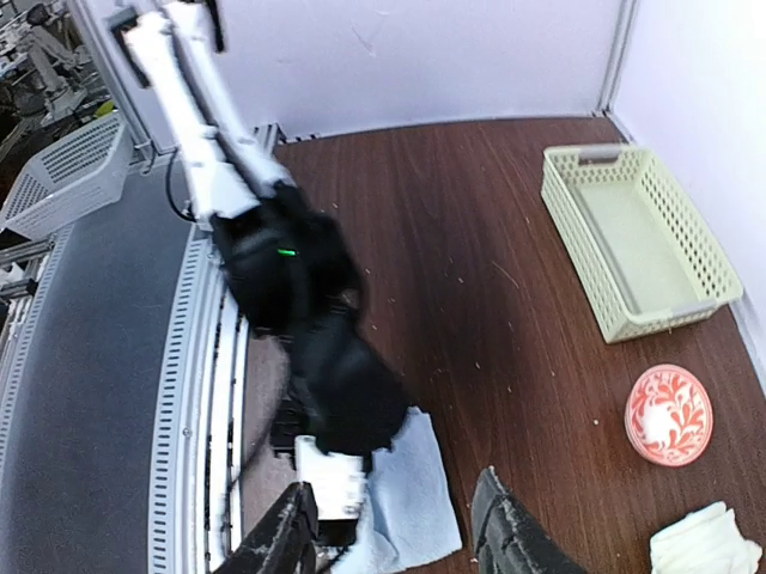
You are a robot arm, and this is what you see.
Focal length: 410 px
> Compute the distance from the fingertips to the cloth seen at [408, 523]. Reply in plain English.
Close to 33.8 centimeters.
